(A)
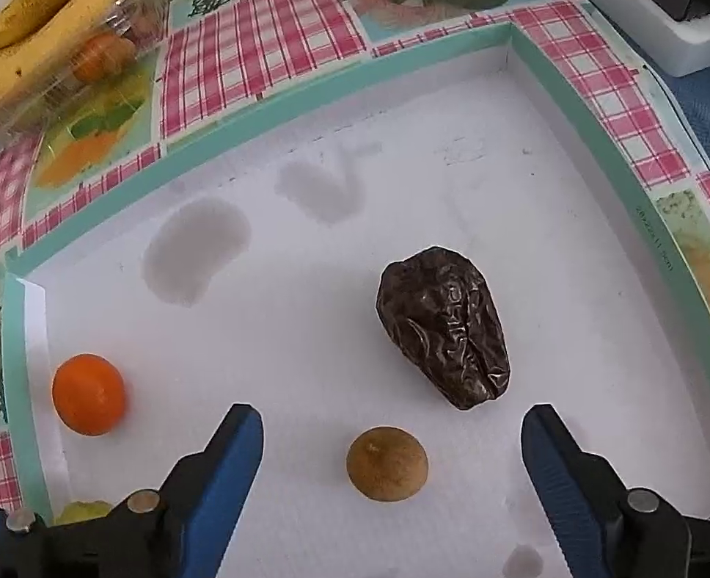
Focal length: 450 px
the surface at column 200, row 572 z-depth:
68 millimetres.
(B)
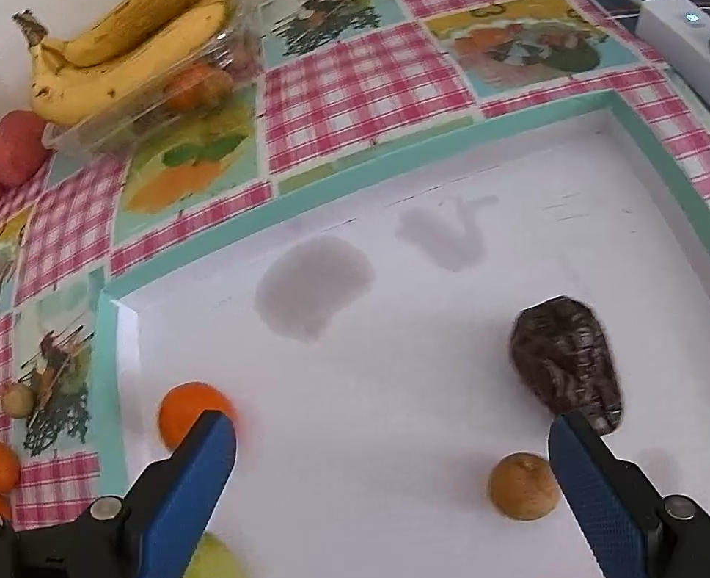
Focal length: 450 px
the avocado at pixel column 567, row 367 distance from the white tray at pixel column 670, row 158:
112 millimetres.
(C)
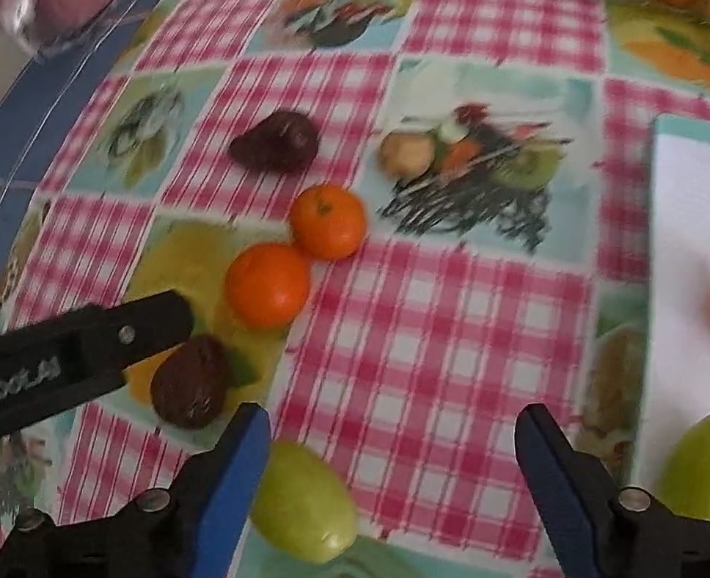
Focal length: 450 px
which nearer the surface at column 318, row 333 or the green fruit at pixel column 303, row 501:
The green fruit at pixel column 303, row 501.
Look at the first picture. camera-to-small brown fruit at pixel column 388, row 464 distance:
136 millimetres.
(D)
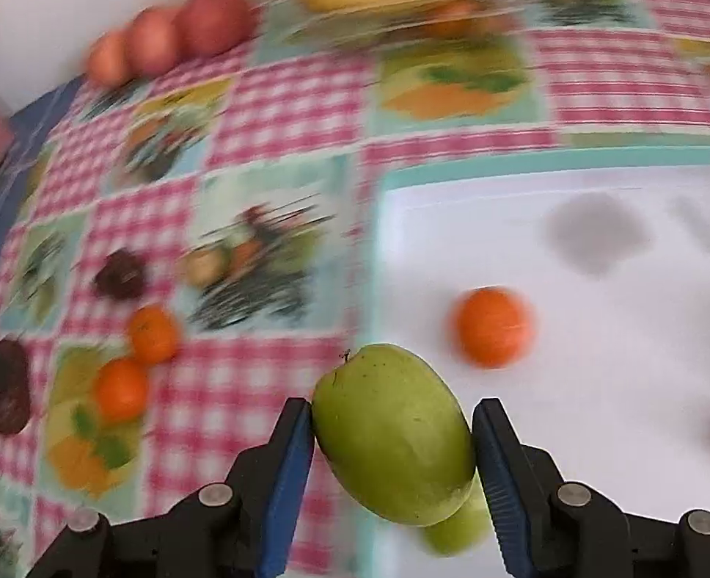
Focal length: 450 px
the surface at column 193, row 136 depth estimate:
341 millimetres.
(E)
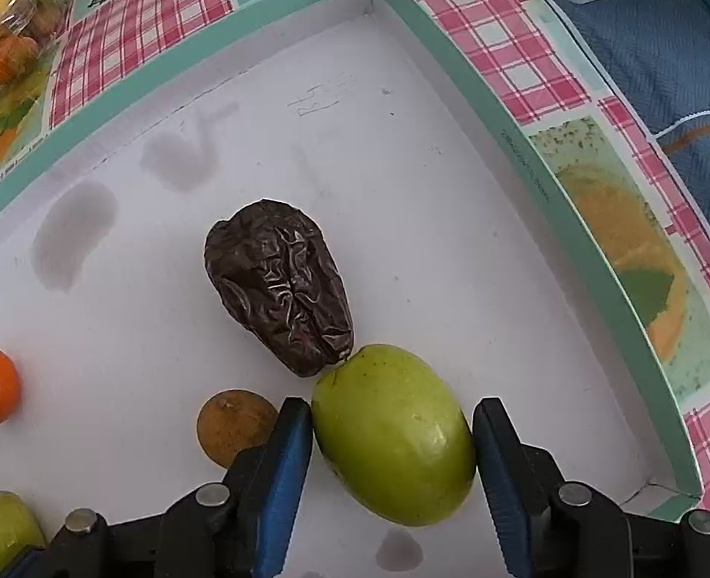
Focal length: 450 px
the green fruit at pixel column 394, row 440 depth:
101 millimetres.
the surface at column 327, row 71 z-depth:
175 millimetres.
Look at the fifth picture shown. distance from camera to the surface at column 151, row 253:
170 millimetres.
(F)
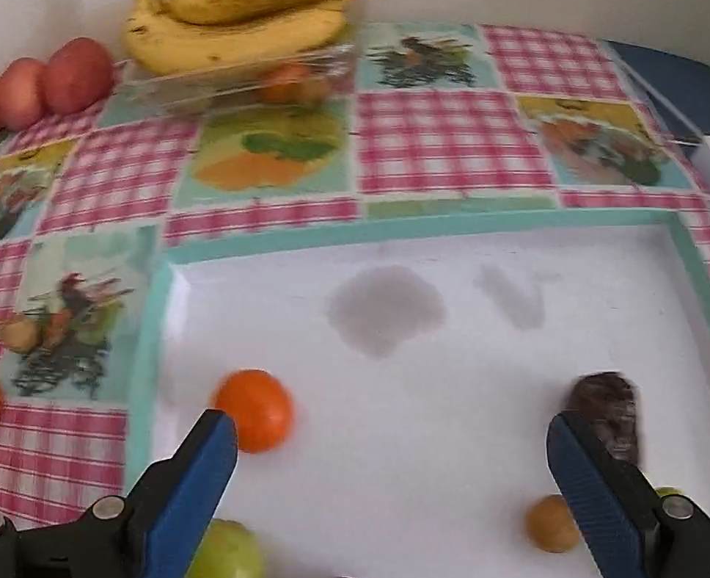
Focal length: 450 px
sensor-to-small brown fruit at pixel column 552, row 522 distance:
149 millimetres.
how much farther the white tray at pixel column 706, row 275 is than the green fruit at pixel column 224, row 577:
52 millimetres.
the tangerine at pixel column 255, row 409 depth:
177 millimetres.
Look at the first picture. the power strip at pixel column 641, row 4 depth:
174 millimetres.
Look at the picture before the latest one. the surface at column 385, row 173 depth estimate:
159 millimetres.
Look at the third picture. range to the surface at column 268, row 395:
200 millimetres.
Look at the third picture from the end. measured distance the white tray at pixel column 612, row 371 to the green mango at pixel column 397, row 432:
138 millimetres.
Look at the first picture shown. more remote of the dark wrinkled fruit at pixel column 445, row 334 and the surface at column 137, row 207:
The surface at column 137, row 207.
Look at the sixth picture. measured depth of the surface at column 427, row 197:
261 millimetres.
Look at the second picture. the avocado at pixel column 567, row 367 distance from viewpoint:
141 millimetres.
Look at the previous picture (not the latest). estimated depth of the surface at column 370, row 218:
156 millimetres.
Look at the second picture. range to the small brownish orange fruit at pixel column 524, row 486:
136 millimetres.
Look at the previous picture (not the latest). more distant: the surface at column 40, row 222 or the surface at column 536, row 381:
The surface at column 40, row 222.
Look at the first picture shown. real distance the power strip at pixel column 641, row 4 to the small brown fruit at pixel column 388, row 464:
263 millimetres.
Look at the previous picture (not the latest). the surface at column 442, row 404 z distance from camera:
108 millimetres.
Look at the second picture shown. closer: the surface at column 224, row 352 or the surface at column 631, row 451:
The surface at column 631, row 451.
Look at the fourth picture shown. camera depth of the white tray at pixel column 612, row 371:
184 millimetres.
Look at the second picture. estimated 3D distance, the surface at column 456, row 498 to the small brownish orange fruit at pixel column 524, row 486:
34 millimetres.
